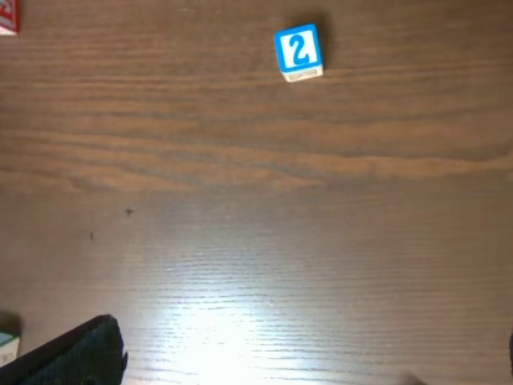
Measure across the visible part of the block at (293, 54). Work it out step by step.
Physical span: about 2.9 cm
Endpoints: (278, 58), (319, 49)
Span in pixels = sqrt((319 - 278)^2 + (58 - 49)^2) = 42 px
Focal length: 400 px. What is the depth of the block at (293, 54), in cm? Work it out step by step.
Depth = focal length * physical span / span in pixels = 400 * 2.9 / 42 = 27.6 cm
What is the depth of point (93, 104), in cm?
32.2
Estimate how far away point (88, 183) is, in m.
0.33
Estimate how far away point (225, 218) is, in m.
0.32
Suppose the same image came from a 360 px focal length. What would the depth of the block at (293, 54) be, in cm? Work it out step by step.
Depth = focal length * physical span / span in pixels = 360 * 2.9 / 42 = 24.9 cm
